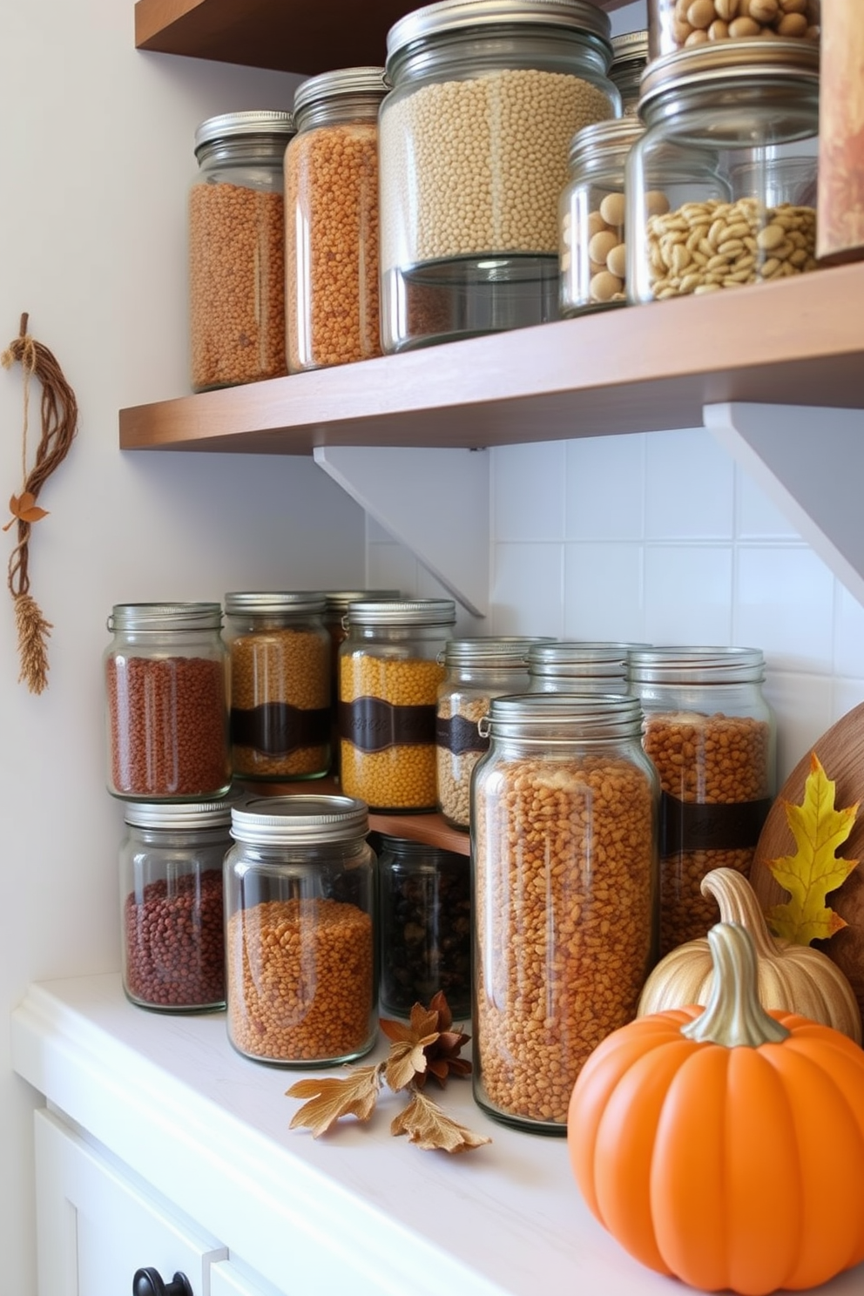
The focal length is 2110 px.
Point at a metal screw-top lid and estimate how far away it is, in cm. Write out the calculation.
Pixel: (300, 820)
Endpoints: (231, 823), (368, 818)
Size in pixels = sqrt((368 - 231)^2 + (823 - 818)^2) = 137 px
Actual size ≈ 8.9 cm
Distance from the camera = focal length * actual size / size in pixels = 2110 * 8.9 / 137 = 137.1 cm
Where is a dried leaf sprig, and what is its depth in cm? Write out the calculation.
Pixel: (398, 1075)
Endpoints: (292, 1121), (465, 1059)
Size in pixels = sqrt((465 - 292)^2 + (1121 - 1059)^2) = 184 px
Actual size ≈ 11.3 cm
Distance from the camera = focal length * actual size / size in pixels = 2110 * 11.3 / 184 = 129.6 cm
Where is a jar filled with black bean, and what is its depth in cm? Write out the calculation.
Pixel: (174, 905)
Endpoints: (174, 1011), (177, 806)
Size in pixels = sqrt((177 - 174)^2 + (1011 - 806)^2) = 205 px
Actual size ≈ 14.4 cm
Distance from the camera = focal length * actual size / size in pixels = 2110 * 14.4 / 205 = 148.2 cm
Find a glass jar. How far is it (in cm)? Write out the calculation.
Pixel: (557, 895)
Endpoints: (534, 1129), (577, 698)
Size in pixels = sqrt((577 - 534)^2 + (1129 - 698)^2) = 433 px
Actual size ≈ 24.8 cm
Distance from the camera = focal length * actual size / size in pixels = 2110 * 24.8 / 433 = 120.8 cm
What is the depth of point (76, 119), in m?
1.532
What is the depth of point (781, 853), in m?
1.260
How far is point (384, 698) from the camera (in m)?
1.455
